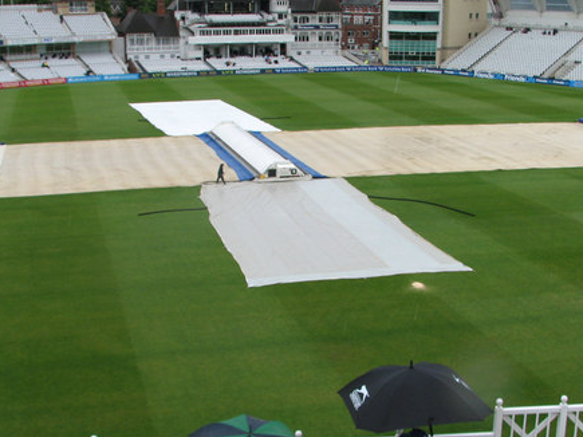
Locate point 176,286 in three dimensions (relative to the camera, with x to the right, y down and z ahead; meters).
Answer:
(-2.53, 1.49, 17.10)

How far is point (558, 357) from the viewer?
44.2 ft

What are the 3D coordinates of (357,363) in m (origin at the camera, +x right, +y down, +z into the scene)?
(1.13, 2.50, 13.34)

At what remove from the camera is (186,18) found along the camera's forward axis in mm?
74759

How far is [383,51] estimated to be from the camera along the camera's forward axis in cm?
6824

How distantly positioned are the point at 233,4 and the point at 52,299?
64.8 metres

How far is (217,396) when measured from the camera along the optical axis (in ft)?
40.3

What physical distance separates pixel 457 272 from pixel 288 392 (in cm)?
672

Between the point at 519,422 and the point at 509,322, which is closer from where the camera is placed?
the point at 519,422

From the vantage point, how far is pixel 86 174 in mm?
27833

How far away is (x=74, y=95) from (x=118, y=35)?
29.3 metres

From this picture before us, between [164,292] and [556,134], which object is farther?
[556,134]

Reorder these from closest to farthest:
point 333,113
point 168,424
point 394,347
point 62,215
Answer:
point 168,424 < point 394,347 < point 62,215 < point 333,113

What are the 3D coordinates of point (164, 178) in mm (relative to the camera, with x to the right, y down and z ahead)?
(-4390, -1359, 27012)

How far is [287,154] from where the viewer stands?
30.1m

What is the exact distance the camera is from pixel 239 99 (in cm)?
4588

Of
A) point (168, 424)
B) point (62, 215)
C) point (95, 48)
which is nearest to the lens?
point (168, 424)

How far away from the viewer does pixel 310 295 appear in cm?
1642

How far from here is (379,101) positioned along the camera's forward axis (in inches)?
1796

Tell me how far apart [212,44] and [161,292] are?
60.4 meters

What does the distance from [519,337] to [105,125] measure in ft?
91.7

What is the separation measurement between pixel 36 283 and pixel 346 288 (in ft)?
22.5

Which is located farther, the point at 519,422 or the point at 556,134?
the point at 556,134
